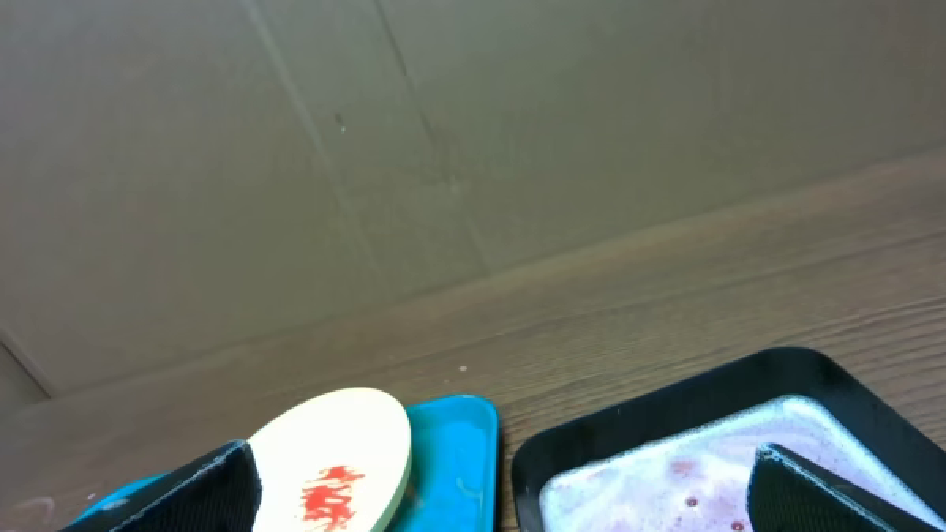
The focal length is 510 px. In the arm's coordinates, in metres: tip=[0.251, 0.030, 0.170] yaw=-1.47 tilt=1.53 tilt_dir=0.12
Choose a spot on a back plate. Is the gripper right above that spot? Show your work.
Back plate: at (330, 458)
Spot straight below the gripper: below the image
Error right in the image ≈ -0.209 m
Error up in the image ≈ 0.227 m
Image right, in the arm's axes = (cos(yaw), sin(yaw)) = (cos(-1.47), sin(-1.47)) = (0.101, -0.995)
Image up, in the arm's axes = (-sin(yaw), cos(yaw)) = (0.995, 0.101)
Move = error right × image right + error up × image up = -0.209 × (0.101, -0.995) + 0.227 × (0.995, 0.101) = (0.205, 0.231) m
New position = tip + move = (0.251, 0.030) + (0.205, 0.231) = (0.456, 0.261) m
Distance to move = √(0.205² + 0.231²) = 0.309 m
Lined up (within 0.02 m)? 0.309 ≥ 0.02, so no
